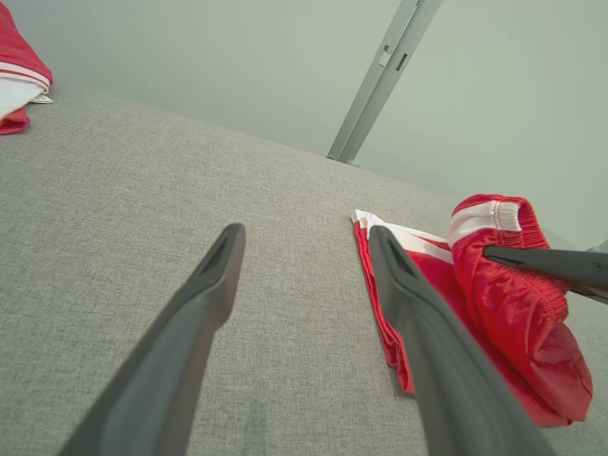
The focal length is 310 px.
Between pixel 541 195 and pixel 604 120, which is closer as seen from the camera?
pixel 604 120

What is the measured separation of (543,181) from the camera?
2.878 ft

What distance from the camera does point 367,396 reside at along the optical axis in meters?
0.19

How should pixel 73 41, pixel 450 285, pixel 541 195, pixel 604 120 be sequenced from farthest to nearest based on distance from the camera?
pixel 541 195 → pixel 604 120 → pixel 73 41 → pixel 450 285

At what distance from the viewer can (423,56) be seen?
631mm

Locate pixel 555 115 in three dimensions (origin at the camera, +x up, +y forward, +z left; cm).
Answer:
(27.4, 74.5, -61.3)

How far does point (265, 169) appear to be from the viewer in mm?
335

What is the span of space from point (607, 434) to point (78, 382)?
0.39 m

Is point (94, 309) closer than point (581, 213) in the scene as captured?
Yes

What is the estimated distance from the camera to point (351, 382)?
0.20 m

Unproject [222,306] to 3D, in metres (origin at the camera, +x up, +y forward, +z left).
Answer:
(-0.021, 0.083, 0.022)

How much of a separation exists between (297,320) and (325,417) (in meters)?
0.06

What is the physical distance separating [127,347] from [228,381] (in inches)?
2.21

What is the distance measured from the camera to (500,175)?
0.85 m

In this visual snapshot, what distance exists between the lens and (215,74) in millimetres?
603

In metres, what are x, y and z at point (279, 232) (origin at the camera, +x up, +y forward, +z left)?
(-0.004, 0.263, 0.021)

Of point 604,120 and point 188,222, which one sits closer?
point 188,222

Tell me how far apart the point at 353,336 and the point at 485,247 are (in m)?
0.12

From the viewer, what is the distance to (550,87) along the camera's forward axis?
698mm

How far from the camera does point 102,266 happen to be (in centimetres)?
18.3

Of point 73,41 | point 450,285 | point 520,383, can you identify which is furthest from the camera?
point 73,41

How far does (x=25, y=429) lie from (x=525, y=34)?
2.953ft

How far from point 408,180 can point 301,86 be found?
0.38 m
